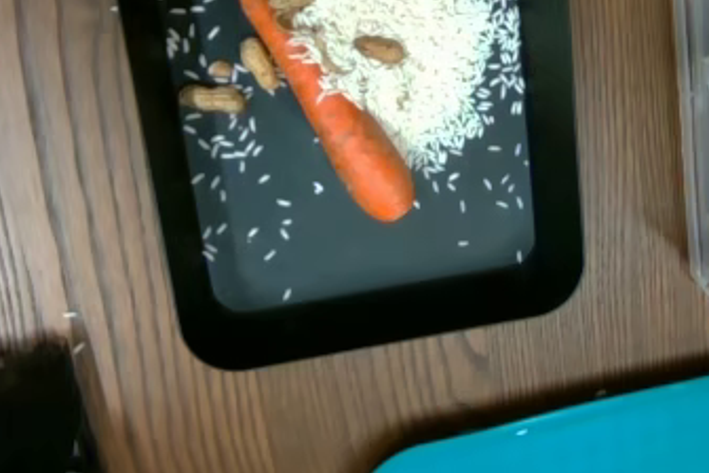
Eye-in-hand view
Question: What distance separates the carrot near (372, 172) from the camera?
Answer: 31.3 cm.

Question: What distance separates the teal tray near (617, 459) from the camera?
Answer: 39.2 cm.

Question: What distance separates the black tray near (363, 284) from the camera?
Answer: 34.6 cm.

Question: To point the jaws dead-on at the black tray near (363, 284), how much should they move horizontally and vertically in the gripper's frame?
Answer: Left 2.1 cm, then down 14.3 cm.

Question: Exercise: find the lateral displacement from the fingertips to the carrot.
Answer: Left 1.5 cm.

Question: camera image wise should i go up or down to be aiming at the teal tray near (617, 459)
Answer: Down.

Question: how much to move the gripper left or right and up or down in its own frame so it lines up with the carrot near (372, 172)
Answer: Left 1.5 cm, then down 7.6 cm.

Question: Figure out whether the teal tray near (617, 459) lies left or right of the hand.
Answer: Right.

